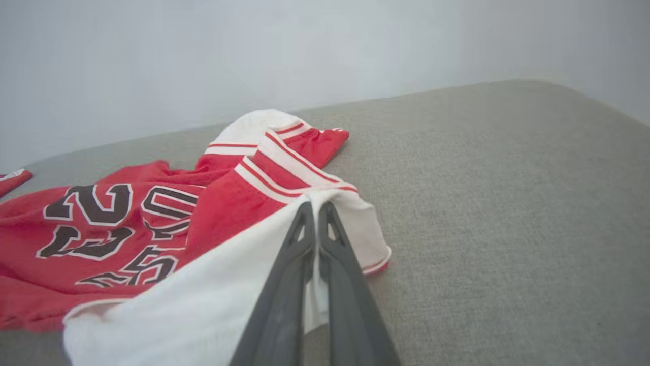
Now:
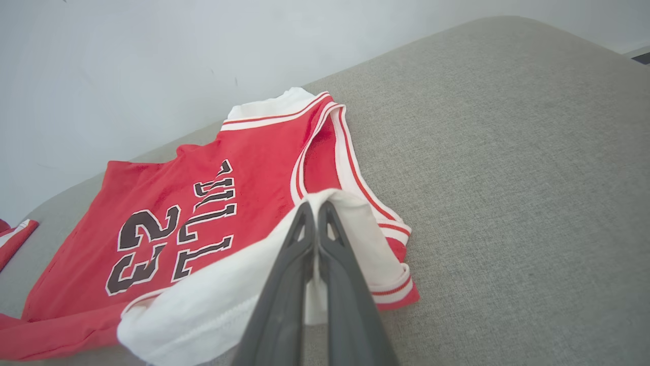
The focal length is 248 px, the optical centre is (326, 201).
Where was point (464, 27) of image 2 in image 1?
[508, 83]
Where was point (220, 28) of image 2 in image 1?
[274, 35]
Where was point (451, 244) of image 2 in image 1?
[509, 277]
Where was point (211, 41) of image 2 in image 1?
[263, 45]
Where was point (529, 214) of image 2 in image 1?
[593, 259]
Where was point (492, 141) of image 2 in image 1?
[548, 182]
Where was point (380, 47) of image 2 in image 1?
[419, 88]
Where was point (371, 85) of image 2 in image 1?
[417, 113]
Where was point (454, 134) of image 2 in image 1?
[507, 169]
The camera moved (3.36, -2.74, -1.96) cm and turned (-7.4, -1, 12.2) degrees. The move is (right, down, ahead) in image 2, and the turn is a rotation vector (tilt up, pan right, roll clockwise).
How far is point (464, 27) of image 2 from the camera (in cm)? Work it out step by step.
In image 1: (508, 83)
Lens distortion: small
With the camera's turn undone = (508, 83) rotated by (7.4, 1, -12.2) degrees = (495, -2)
Shift in x = 495 - 464 = 31 px
Pixels from centre = 495 - 326 = 169 px
Depth = (focal length × move right - pixels from centre × move ahead) / shift = (248 × 3.36 - 169 × (-1.96)) / 31 = (833.28 - (-331.24)) / 31 = 1164.52 / 31 = 37.6 cm
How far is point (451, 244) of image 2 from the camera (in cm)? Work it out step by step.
In image 1: (509, 277)
Lens distortion: small
With the camera's turn undone = (509, 277) rotated by (7.4, 1, -12.2) degrees = (520, 204)
Shift in x = 520 - 451 = 69 px
Pixels from centre = 520 - 326 = 194 px
Depth = (focal length × move right - pixels from centre × move ahead) / shift = (248 × 3.36 - 194 × (-1.96)) / 69 = (833.28 - (-380.24)) / 69 = 1213.52 / 69 = 17.6 cm
